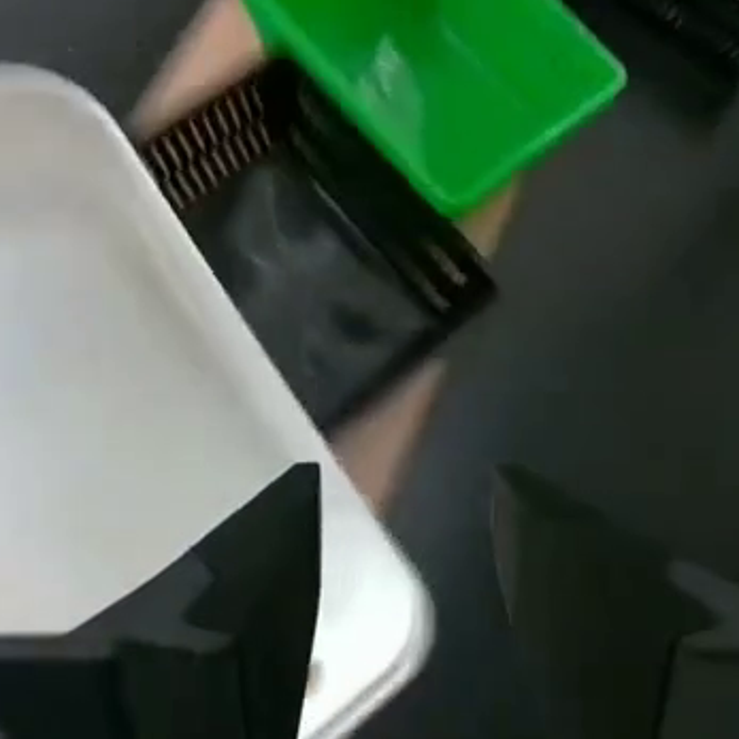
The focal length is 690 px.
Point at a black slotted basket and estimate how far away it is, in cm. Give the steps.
Position in the image: (352, 273)
Edges: (226, 92), (414, 363)
Size in pixels = √((414 - 226)² + (363 - 92)²) = 330 px
Physical size ≈ 15.2 cm
Distance from the camera = focal length · physical size / size in pixels = 690 · 15.2 / 330 = 31.8 cm
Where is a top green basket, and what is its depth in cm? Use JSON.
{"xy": [461, 67], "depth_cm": 34.5}
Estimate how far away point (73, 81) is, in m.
0.393
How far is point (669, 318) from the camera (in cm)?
40.6
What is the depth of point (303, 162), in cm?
35.2
